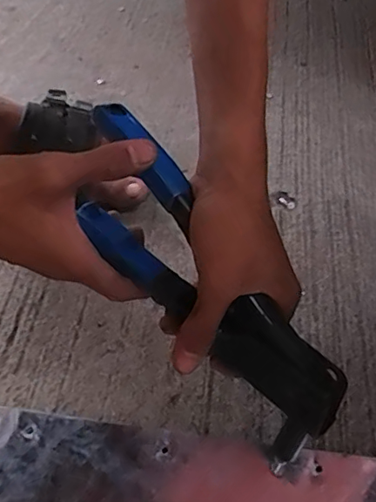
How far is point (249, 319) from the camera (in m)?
0.29
